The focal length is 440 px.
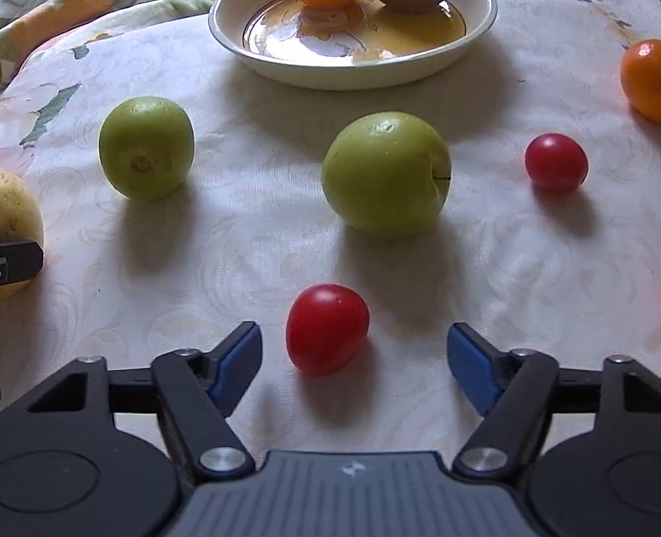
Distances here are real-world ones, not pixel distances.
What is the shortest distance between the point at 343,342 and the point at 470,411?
0.175ft

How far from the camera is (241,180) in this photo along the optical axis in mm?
218

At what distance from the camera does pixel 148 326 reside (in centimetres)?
18.1

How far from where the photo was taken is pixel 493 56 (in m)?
0.255

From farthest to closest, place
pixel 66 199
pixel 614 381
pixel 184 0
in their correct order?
pixel 184 0, pixel 66 199, pixel 614 381

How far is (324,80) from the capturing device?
0.222m

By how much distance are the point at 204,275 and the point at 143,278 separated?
3.1cm

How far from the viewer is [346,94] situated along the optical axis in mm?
243

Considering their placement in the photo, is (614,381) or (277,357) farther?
(277,357)

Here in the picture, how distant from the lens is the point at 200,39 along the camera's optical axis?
0.300 metres

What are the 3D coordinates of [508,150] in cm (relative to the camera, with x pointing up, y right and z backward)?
(6.0, 9.2, -21.2)

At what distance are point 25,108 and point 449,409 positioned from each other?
37.1cm

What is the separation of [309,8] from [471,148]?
0.181m

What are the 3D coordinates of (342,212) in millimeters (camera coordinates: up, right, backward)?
(22, 5, -178)

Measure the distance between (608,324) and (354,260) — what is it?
0.113 metres

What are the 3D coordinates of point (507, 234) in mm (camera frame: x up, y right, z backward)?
(14, 79, -187)

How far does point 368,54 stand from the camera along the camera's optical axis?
25.6 cm

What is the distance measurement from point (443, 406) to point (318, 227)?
0.095 metres

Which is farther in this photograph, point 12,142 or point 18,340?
point 12,142

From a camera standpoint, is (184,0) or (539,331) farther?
(184,0)

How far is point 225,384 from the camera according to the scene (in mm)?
99

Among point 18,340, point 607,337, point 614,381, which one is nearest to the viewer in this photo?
point 614,381

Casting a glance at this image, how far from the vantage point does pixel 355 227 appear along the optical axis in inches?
7.10
